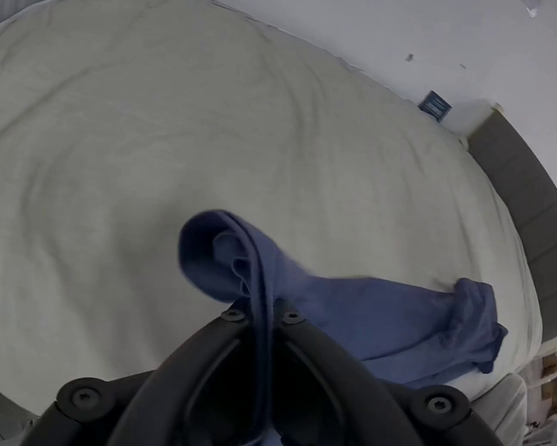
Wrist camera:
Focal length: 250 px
Measured from the camera, the spot at column 235, row 202 is 283 mm away.
The photo places the spot at column 55, row 217 at a depth of 178 mm.
The spot at column 140, row 2 has a depth from the camera of 450 mm.
The range from the camera to the spot at column 208, row 368 is 63 mm.
The z-distance from the camera to the spot at column 395, row 198 is 444 mm.
From where the picture was taken, the spot at column 172, row 276 is about 215 mm away.
From the spot at column 162, row 256 to the spot at column 55, row 217 it is 122 mm.
